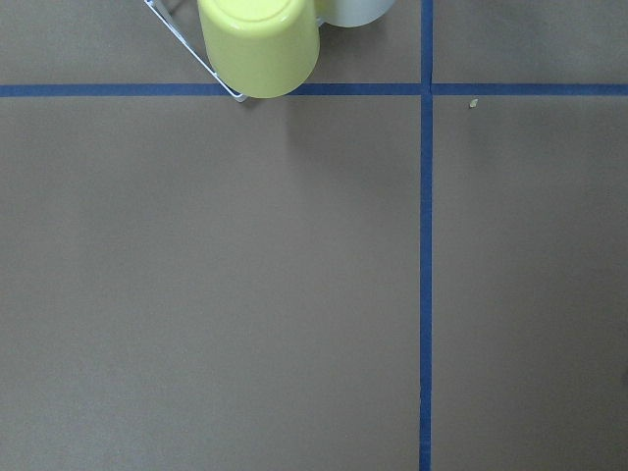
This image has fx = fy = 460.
Q1. Range to pixel (189, 195)? Roughly is fine.
A1. 387 mm.

Q2. Range to pixel (222, 103)? Roughly is fine.
A2. 384 mm.

Q3. Range to pixel (601, 63)? Roughly is fine.
A3. 384 mm.

Q4. Range to pixel (122, 437)? Roughly is fine.
A4. 393 mm.

